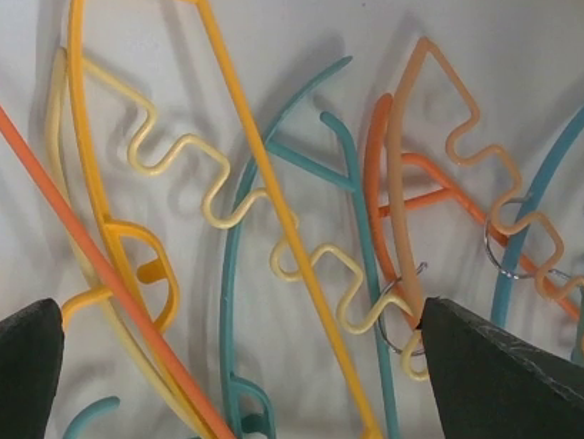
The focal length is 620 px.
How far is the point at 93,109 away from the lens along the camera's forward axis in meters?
0.32

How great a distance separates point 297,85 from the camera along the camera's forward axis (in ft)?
1.17

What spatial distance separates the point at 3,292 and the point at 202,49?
0.17m

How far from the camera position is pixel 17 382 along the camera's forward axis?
116 mm

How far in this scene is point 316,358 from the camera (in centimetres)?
35.9

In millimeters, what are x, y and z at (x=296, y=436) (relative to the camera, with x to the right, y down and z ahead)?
(2, 126, 354)

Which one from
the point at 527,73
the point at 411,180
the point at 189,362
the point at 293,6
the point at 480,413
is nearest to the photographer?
the point at 480,413

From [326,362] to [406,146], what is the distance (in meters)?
0.14

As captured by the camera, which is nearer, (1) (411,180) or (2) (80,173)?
(2) (80,173)

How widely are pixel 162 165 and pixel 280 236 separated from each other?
79 mm

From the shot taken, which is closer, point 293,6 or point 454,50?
point 293,6

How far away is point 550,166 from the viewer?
1.355ft

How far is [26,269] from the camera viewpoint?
0.30 m

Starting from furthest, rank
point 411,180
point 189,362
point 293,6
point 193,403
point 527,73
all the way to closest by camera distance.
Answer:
1. point 527,73
2. point 411,180
3. point 293,6
4. point 189,362
5. point 193,403

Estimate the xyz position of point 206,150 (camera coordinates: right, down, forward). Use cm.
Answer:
(-4.7, -3.7, 33.1)

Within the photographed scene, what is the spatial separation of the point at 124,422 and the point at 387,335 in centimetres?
16.1

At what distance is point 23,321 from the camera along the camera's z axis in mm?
123

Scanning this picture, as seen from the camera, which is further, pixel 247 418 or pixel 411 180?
pixel 411 180

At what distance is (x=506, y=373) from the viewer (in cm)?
10.4

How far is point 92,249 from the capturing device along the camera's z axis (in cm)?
29.1

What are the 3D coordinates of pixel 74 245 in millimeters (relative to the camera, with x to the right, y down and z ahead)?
(-111, 13, 306)

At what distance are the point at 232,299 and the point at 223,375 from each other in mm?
42

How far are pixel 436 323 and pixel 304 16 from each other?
10.24 inches
